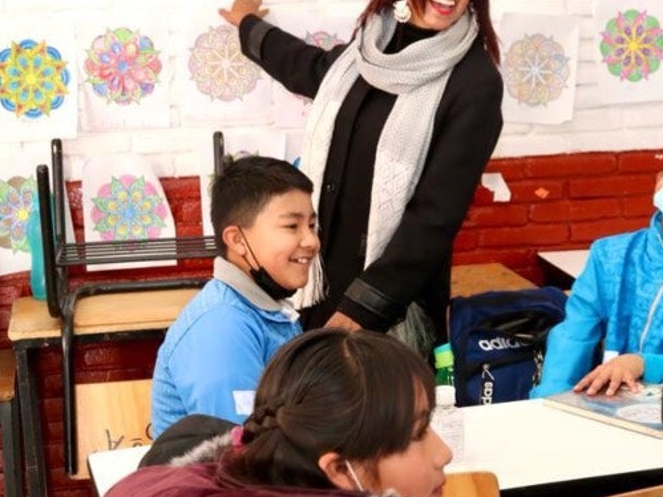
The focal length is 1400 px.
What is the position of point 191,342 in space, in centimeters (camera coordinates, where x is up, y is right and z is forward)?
(-17, -25, 253)

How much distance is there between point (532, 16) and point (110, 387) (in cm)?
158

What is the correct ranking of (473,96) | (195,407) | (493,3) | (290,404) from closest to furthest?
(290,404) < (195,407) < (473,96) < (493,3)

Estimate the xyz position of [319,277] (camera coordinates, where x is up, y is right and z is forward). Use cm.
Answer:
(-7, -3, 346)

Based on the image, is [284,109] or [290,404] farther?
[284,109]

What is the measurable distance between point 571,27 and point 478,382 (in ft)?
3.95

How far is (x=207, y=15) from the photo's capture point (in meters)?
3.84

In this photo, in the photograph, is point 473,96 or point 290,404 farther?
point 473,96

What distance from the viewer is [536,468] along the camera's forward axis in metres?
2.45

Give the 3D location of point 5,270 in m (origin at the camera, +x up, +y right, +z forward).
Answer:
(-0.06, -0.88, 3.88)

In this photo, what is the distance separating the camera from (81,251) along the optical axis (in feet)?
12.3

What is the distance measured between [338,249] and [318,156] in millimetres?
237

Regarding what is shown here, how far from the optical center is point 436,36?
3.33 metres

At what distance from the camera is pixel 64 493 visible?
4.07m

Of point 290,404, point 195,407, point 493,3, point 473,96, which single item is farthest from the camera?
point 493,3

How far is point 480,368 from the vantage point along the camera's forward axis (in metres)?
3.44

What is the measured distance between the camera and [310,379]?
167 centimetres

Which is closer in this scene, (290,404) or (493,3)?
(290,404)

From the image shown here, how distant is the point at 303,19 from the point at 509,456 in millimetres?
1747

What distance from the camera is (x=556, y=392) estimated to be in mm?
3172

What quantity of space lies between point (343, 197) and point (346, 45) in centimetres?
48

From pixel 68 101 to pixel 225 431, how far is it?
2019mm

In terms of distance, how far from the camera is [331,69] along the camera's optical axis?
3.55 m
